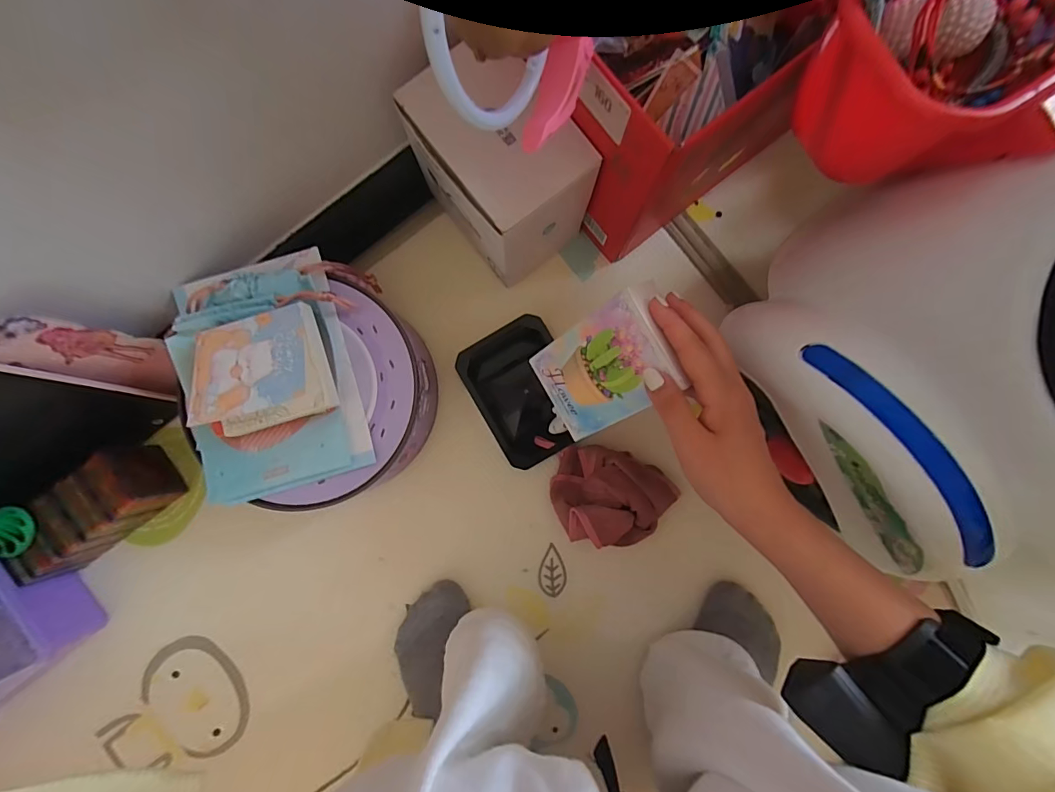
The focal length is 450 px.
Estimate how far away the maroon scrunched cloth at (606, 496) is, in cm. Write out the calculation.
Edge pixels: (549, 496), (679, 496)
Physical size ≈ 12.9 cm
Size in the image = 679 − 549 = 130 px
Depth = focal length × physical size / size in the image = 450 × 12.9 / 130 = 44.7 cm
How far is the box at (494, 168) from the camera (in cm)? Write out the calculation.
Edge pixels: (421, 71), (561, 250)
Physical size ≈ 20.7 cm
Size in the image = √((561 − 421)² + (250 − 71)²) = 227 px
Depth = focal length × physical size / size in the image = 450 × 20.7 / 227 = 41.0 cm
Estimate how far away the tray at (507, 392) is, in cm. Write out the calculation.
Edge pixels: (493, 331), (561, 451)
Physical size ≈ 13.9 cm
Size in the image = √((561 − 493)² + (451 − 331)²) = 138 px
Depth = focal length × physical size / size in the image = 450 × 13.9 / 138 = 45.3 cm
